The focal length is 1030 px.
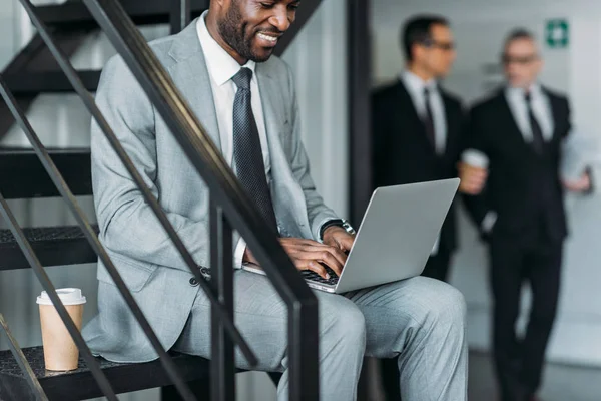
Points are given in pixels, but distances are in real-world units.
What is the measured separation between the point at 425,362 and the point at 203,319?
20.7 inches

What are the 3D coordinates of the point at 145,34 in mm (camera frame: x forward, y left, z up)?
(3652, 548, 587)

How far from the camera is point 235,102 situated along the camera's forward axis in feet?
8.40

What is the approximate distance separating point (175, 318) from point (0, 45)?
4.99 feet

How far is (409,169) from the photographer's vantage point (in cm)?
469

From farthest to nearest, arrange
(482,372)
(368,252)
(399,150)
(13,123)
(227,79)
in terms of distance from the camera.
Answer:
(482,372) → (399,150) → (13,123) → (227,79) → (368,252)

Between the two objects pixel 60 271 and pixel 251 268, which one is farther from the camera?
pixel 60 271

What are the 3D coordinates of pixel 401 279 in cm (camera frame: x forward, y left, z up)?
(245, -24, -19)

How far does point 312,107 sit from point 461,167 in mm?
1182

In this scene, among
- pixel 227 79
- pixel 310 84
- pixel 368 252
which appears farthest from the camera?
pixel 310 84

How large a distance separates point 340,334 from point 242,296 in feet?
0.82

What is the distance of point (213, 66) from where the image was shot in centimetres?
257

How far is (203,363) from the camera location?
2.40 metres

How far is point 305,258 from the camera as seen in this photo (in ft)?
7.50

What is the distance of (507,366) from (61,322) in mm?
3038

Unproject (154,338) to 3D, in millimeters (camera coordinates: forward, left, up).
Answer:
(1903, 269, -254)

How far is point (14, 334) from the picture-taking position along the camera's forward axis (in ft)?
11.2

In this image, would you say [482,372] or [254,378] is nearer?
[254,378]

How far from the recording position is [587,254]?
227 inches

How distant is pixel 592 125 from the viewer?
224 inches

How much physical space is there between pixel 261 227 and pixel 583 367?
4.68m

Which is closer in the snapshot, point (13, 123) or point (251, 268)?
point (251, 268)

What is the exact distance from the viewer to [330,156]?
4.03m
